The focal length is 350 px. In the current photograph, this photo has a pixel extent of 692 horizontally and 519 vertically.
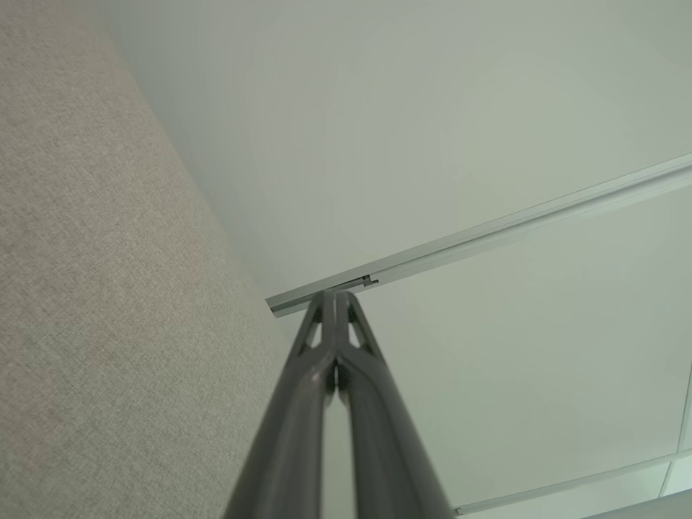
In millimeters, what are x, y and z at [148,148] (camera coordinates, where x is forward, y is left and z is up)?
(306, 175, 99)

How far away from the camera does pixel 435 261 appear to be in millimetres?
730

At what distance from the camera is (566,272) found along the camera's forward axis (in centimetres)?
72.9

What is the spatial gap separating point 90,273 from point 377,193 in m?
0.521

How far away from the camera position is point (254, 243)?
2.321 ft

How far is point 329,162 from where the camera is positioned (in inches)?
24.64

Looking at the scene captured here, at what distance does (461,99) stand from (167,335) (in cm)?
55.7

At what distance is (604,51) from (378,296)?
0.579 metres

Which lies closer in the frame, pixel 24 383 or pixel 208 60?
pixel 24 383

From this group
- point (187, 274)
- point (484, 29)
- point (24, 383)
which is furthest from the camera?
point (484, 29)

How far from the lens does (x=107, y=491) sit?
0.166 meters

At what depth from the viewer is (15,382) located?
0.143 metres

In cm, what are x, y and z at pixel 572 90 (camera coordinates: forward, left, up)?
(56.3, -36.8, 27.5)

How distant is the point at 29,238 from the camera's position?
0.559 ft

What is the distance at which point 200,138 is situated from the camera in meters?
0.597

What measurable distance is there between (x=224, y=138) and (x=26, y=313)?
1.650ft

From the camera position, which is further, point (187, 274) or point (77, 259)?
point (187, 274)

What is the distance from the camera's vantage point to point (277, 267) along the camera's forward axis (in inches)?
29.16

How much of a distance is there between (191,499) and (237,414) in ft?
0.254

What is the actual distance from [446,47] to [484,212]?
0.975 ft

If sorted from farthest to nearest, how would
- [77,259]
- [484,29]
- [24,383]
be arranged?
[484,29]
[77,259]
[24,383]

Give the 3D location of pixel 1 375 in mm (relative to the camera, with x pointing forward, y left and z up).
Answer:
(139, 143, -48)
